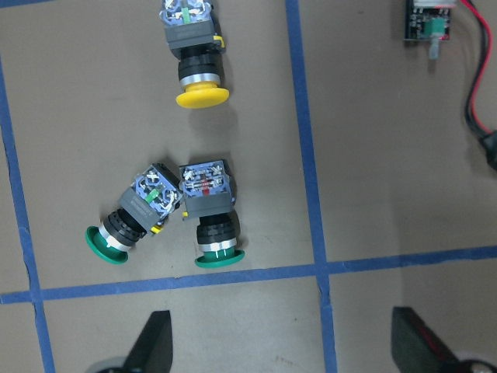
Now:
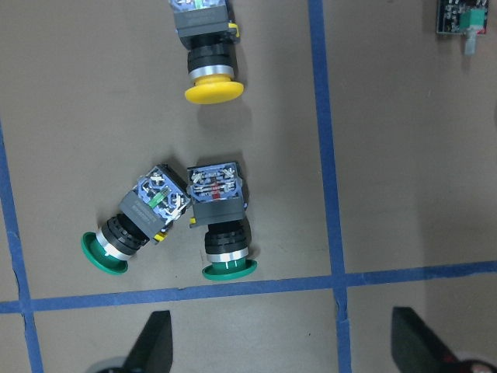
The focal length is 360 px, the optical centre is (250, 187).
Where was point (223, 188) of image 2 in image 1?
[212, 184]
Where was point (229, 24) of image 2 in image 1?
[214, 36]
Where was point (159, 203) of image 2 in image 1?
[155, 199]
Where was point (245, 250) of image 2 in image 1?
[234, 240]
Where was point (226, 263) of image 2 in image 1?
[216, 252]
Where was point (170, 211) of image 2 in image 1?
[164, 206]
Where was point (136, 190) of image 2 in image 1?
[134, 187]
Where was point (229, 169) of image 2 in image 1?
[217, 167]
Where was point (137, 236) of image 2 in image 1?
[135, 229]
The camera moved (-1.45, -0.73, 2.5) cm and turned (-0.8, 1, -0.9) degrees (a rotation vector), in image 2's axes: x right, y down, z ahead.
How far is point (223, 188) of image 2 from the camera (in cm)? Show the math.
In image 1: (212, 184)
Lens distortion: small
With the camera's turn undone = (212, 184) rotated by (0.8, -1, 0.9) degrees = (206, 178)
Parallax in x = 206 − 223 = -17 px
Pixels from centre = 206 − 250 = -44 px
Depth = (focal length × move right − pixels from centre × move ahead) ÷ parallax = (360 × (-1.45) − (-44) × 2.5) ÷ (-17) = (-522 − (-110)) ÷ (-17) = -412 ÷ (-17) = 24.2 cm
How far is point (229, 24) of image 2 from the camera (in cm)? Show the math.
In image 1: (214, 36)
Lens distortion: small
With the camera's turn undone = (214, 36) rotated by (0.8, -1, 0.9) degrees = (210, 29)
Parallax in x = 210 − 229 = -19 px
Pixels from centre = 210 − 250 = -40 px
Depth = (focal length × move right − pixels from centre × move ahead) ÷ parallax = (360 × (-1.45) − (-40) × 2.5) ÷ (-19) = (-522 − (-100)) ÷ (-19) = -422 ÷ (-19) = 22.2 cm
